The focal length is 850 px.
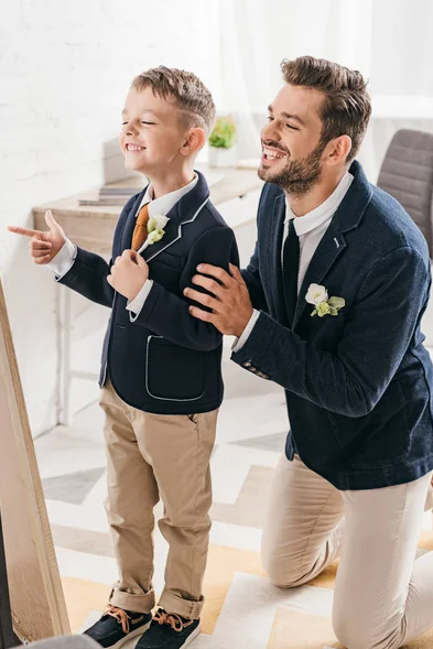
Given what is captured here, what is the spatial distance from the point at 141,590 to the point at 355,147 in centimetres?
103

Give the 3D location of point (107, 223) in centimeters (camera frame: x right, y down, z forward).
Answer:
(-34, -31, 263)

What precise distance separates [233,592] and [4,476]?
0.87m

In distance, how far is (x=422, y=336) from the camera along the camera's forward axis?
5.82 ft

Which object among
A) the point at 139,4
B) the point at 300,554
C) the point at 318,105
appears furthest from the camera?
the point at 139,4

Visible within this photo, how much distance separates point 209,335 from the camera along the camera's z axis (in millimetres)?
1599

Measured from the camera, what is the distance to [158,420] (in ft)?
5.41

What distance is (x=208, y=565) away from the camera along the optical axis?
2128mm

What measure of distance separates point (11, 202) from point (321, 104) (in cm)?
127

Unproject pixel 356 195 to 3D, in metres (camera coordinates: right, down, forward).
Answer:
(0.27, -0.25, 1.64)

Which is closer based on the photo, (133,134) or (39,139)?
(133,134)

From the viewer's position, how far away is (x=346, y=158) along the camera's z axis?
163 cm

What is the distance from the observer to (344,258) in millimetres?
1612

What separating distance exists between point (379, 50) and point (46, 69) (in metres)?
1.69

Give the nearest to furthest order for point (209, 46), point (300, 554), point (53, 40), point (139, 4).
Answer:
point (300, 554) → point (53, 40) → point (139, 4) → point (209, 46)

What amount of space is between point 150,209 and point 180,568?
0.74 metres

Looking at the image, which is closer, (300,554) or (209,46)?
(300,554)

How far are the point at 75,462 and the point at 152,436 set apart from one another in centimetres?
111

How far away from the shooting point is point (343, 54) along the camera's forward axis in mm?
3718

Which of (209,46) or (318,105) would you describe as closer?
(318,105)

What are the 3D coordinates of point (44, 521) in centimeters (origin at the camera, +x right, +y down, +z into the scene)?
(-26, 30, 130)

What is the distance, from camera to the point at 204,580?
2.06 metres

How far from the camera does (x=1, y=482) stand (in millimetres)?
1364
